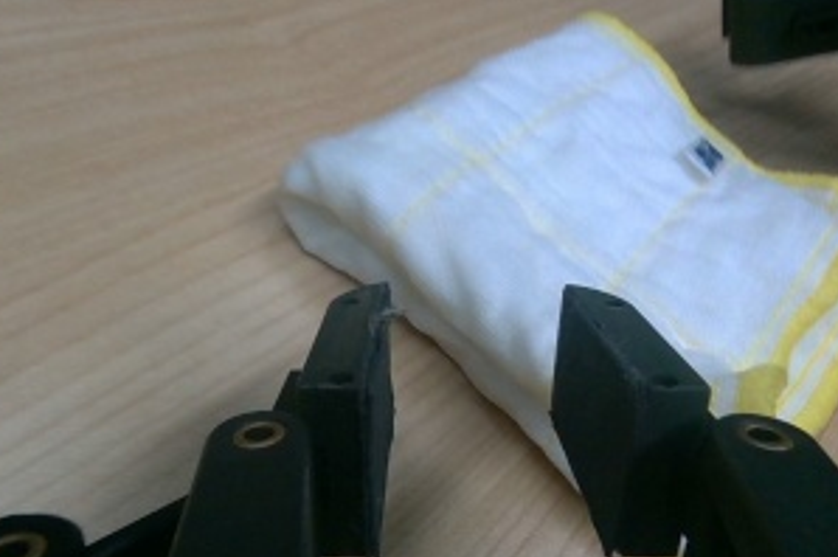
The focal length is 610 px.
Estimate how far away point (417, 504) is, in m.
0.128
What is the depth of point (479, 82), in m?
0.174
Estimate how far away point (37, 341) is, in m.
0.128
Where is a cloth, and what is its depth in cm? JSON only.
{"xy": [549, 178], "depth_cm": 16.1}
